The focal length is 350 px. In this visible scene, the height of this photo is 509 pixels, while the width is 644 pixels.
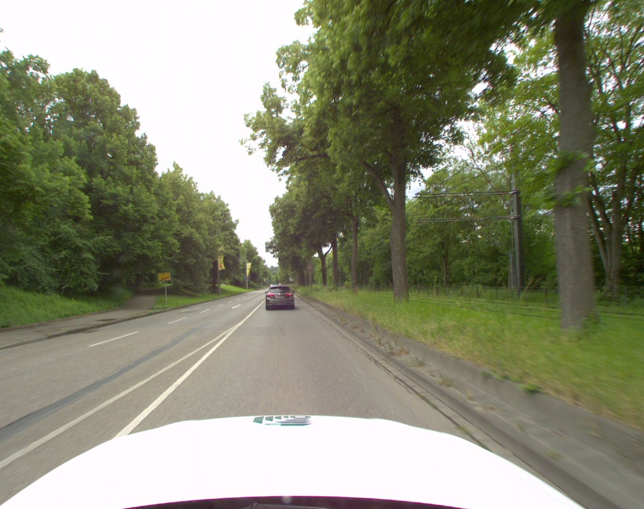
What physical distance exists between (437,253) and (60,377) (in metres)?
38.5

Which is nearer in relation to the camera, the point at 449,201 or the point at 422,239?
the point at 449,201

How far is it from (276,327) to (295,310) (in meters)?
7.74

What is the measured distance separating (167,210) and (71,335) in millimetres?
20105

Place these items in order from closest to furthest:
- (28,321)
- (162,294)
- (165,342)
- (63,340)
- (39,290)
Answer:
(165,342), (63,340), (28,321), (39,290), (162,294)

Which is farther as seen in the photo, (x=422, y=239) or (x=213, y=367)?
(x=422, y=239)

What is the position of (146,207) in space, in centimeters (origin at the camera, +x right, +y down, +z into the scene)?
(-1326, -350, 2530)

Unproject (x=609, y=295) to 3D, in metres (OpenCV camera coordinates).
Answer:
(14.35, 2.15, 19.84)

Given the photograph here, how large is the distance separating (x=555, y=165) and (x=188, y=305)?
28514mm

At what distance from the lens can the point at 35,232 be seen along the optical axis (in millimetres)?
14732

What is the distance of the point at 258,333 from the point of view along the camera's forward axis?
10756 mm

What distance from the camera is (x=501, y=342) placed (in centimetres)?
488

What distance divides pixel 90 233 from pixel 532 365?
26826 millimetres

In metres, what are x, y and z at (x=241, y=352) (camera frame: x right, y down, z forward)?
(-1.87, 2.22, 7.79)

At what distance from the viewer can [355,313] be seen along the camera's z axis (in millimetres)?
12272

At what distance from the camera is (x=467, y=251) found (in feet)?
130

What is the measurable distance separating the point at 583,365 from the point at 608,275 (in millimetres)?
20519

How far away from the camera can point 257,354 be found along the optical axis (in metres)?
7.42

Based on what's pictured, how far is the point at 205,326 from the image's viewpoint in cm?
1264

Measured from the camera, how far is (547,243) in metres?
27.3

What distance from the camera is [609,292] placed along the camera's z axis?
20.0 meters

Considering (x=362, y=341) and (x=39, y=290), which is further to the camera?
(x=39, y=290)

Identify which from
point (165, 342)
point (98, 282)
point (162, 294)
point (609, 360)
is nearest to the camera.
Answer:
point (609, 360)
